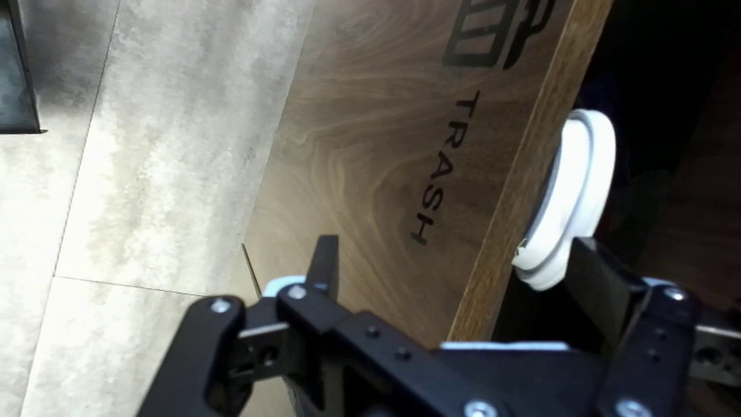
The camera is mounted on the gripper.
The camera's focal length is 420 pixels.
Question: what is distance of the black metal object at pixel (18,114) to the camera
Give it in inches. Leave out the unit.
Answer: 19.0

